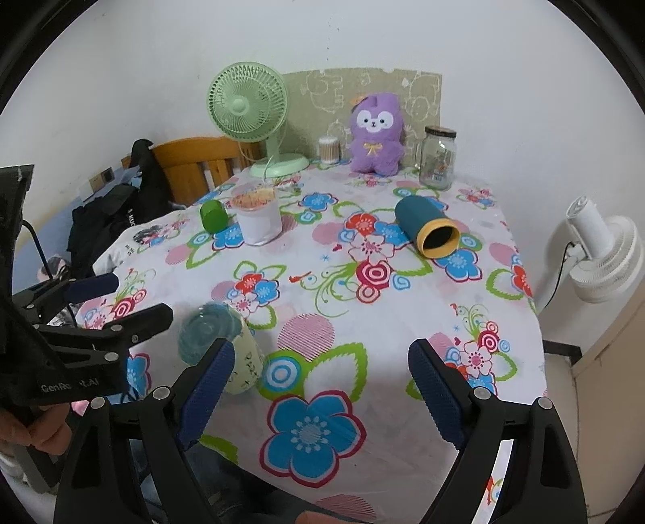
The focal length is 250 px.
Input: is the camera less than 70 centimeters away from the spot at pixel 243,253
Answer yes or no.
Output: Yes
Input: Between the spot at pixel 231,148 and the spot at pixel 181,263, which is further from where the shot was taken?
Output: That would be the spot at pixel 231,148.
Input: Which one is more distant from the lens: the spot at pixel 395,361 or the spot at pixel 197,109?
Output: My answer is the spot at pixel 197,109.
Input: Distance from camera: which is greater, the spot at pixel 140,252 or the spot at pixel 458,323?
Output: That would be the spot at pixel 140,252.
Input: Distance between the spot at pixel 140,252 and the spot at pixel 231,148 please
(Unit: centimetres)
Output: 51.5 centimeters or so.
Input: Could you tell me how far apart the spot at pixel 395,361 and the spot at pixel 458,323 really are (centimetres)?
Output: It comes to 9.0 centimeters.
